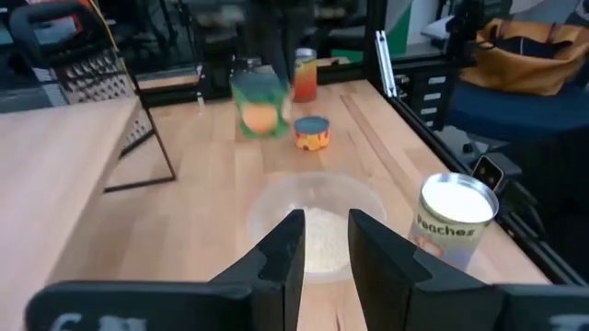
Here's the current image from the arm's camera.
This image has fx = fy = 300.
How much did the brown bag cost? Can't tell from the photo.
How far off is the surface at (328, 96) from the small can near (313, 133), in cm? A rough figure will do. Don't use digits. Twenty-one centimetres
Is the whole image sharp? No, parts are blurry.
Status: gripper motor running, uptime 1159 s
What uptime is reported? The reported uptime is 1159 s.
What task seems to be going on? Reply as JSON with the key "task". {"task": "handling items on a table, perhaps moving them to or from a bowl"}
